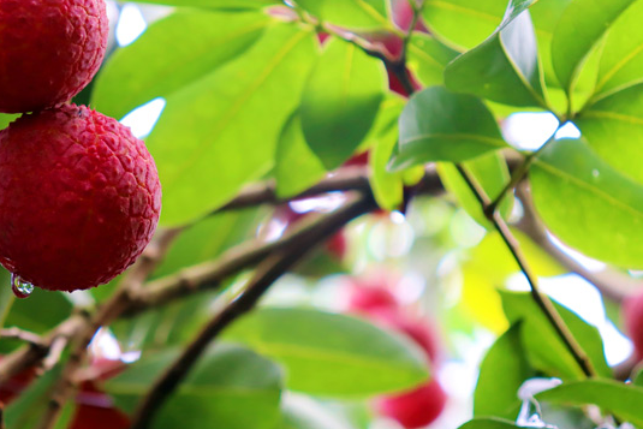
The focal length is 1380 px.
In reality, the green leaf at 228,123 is 2.9 centimeters wide.
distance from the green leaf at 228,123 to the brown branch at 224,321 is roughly 6.0 centimeters
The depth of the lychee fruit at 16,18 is 25.1 centimeters.
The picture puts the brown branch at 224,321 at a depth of 37.6 centimeters.
